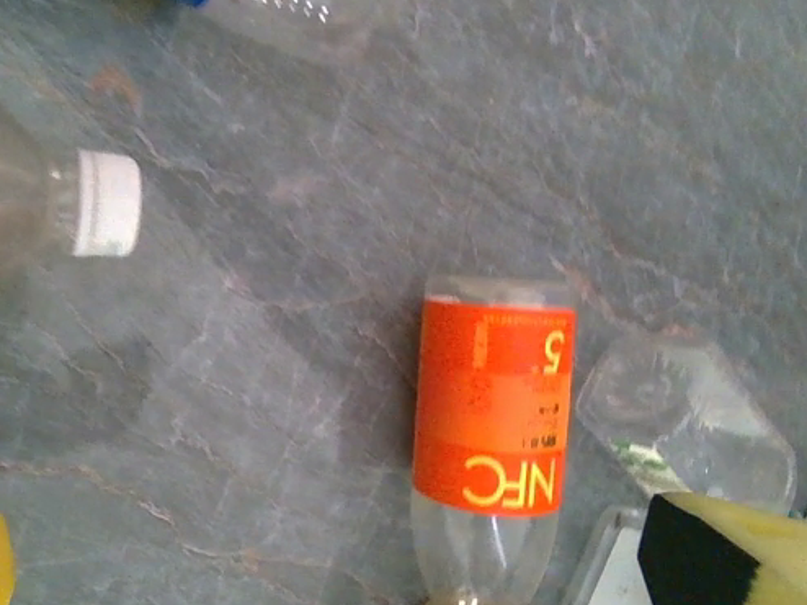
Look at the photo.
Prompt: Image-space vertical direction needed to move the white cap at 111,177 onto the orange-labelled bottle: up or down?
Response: down

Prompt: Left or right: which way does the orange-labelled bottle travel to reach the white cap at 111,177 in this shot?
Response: left

